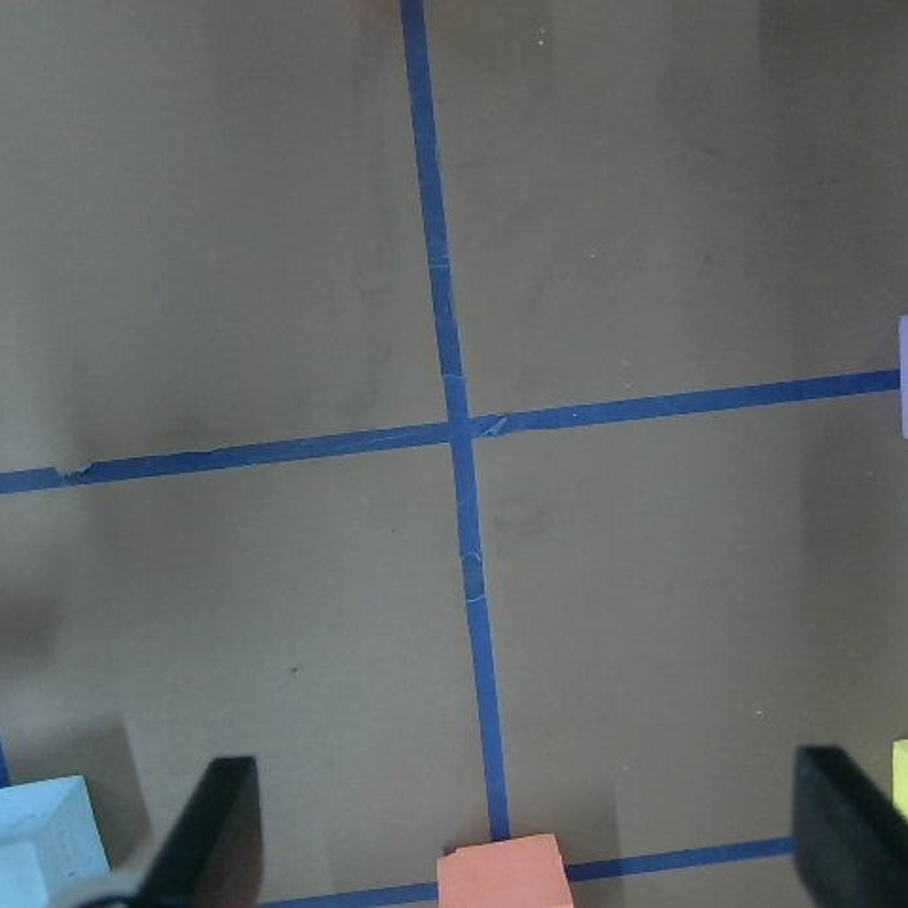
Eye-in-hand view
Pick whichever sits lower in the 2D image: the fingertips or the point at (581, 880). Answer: The point at (581, 880)
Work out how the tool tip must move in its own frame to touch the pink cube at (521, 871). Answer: Right: 18 millimetres / down: 168 millimetres / forward: 250 millimetres
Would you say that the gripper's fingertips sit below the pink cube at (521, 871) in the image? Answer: No
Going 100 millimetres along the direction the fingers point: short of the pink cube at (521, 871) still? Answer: Yes
